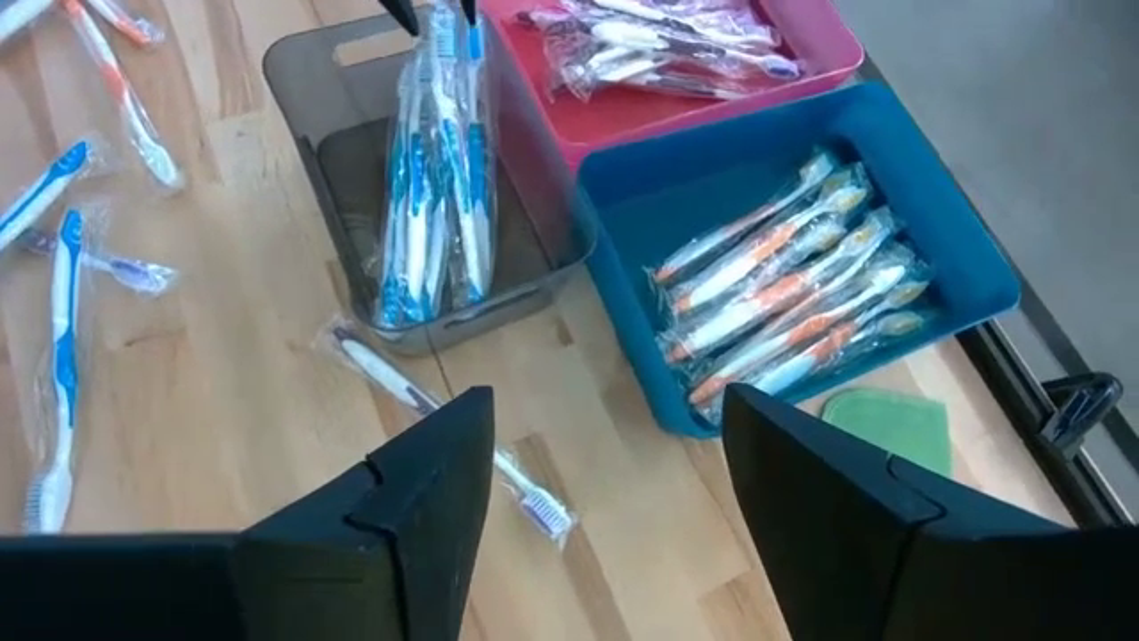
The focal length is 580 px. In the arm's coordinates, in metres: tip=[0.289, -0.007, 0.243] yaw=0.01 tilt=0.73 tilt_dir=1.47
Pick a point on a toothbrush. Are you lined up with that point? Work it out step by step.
Toothbrush: at (32, 203)
Where the gripper would land, going straight down: (545, 498)
Offset right in the image ≈ -0.312 m
Offset up in the image ≈ 0.161 m
Image right, in the arm's axes = (cos(yaw), sin(yaw)) = (cos(0.01), sin(0.01)) = (1.000, 0.010)
Image up, in the arm's axes = (-sin(yaw), cos(yaw)) = (-0.010, 1.000)
Move = offset right * image right + offset up * image up = -0.312 * (1.000, 0.010) + 0.161 * (-0.010, 1.000) = (-0.314, 0.158) m
Goal = tip + move = (0.289, -0.007) + (-0.314, 0.158) = (-0.025, 0.151) m
Distance to move = sqrt((-0.314)^2 + 0.158^2) = 0.352 m
Lined up (within 0.02 m)? 0.352 >= 0.02, so no
